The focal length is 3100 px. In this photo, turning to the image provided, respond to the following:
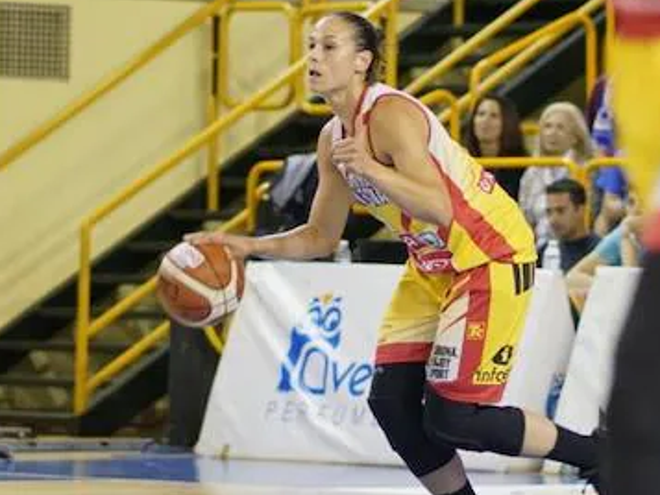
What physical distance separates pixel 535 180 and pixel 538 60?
4.41 metres

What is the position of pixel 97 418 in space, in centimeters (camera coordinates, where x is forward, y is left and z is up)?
(2074, 156, -115)

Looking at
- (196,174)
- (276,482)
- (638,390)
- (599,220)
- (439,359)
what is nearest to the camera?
(638,390)

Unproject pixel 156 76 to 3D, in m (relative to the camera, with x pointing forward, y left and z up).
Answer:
(22.40, 1.26, 1.24)

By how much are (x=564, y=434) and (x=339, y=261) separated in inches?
318

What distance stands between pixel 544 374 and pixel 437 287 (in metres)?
6.63

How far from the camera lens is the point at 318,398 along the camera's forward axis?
57.8 ft

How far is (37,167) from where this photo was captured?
71.8 ft

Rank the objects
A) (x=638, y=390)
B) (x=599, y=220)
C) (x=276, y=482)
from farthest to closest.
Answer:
1. (x=599, y=220)
2. (x=276, y=482)
3. (x=638, y=390)

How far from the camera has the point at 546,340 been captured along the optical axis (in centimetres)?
1659

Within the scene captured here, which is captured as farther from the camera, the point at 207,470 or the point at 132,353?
the point at 132,353

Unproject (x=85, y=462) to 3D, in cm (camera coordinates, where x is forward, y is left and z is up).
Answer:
(1728, 136, -120)

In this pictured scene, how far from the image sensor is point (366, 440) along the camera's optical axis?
17256mm

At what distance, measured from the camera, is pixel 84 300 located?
794 inches

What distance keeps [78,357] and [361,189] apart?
34.4ft

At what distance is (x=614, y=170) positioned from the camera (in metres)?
18.7

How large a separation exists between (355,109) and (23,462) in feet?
25.9

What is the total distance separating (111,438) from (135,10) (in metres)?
3.52

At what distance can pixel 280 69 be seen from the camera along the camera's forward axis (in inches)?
899

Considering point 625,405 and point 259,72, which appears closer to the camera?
point 625,405

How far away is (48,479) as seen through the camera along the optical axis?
15.6 meters

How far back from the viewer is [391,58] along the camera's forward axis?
21774 mm

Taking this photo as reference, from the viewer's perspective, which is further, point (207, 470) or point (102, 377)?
point (102, 377)
